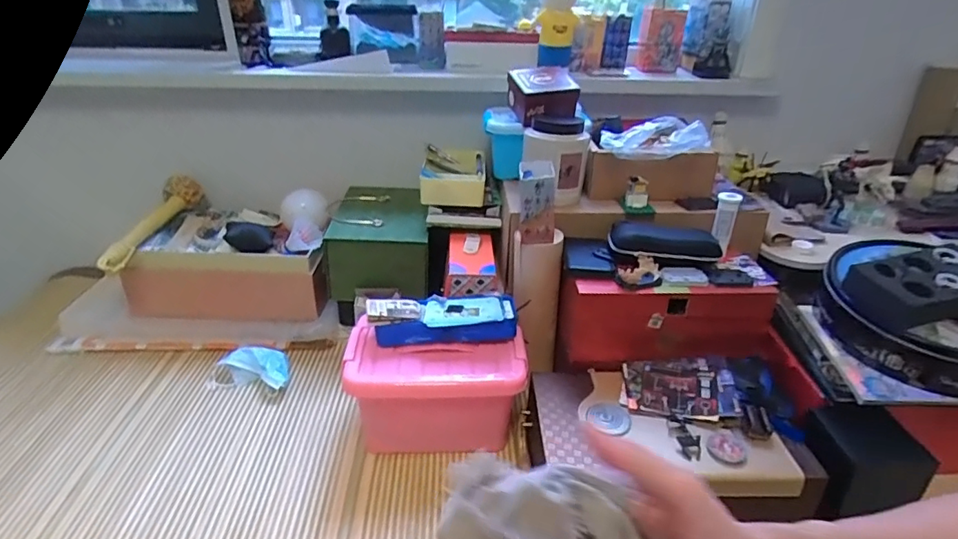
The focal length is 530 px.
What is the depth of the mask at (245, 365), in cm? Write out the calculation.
Opposite edges: (216, 364), (290, 371)
True size ≈ 12.8 cm
Apparent size = √((290 − 216)² + (371 − 364)²) = 74 px
Depth = focal length × true size ÷ apparent size = 530 × 12.8 ÷ 74 = 91.7 cm
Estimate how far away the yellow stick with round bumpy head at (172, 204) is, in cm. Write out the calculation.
Opposite edges: (96, 266), (197, 181)
True size ≈ 24.9 cm
Apparent size = √((197 − 96)² + (266 − 181)²) = 132 px
Depth = focal length × true size ÷ apparent size = 530 × 24.9 ÷ 132 = 100.0 cm
